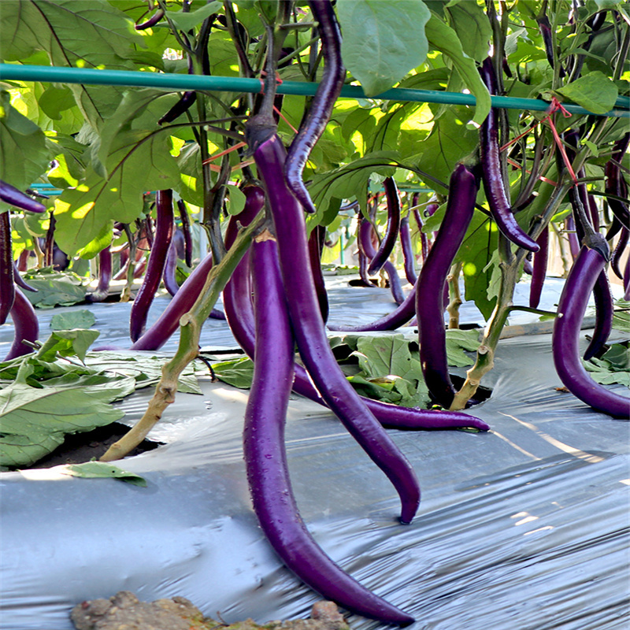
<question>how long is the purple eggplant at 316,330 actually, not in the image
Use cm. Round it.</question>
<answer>About 31 cm.</answer>
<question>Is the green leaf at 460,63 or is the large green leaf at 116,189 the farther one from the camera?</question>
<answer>The large green leaf.</answer>
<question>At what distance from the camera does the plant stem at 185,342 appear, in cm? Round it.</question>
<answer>About 79 cm.</answer>
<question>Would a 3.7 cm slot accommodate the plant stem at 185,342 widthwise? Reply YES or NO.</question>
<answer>YES.</answer>
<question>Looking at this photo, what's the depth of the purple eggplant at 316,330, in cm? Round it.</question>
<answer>About 73 cm.</answer>
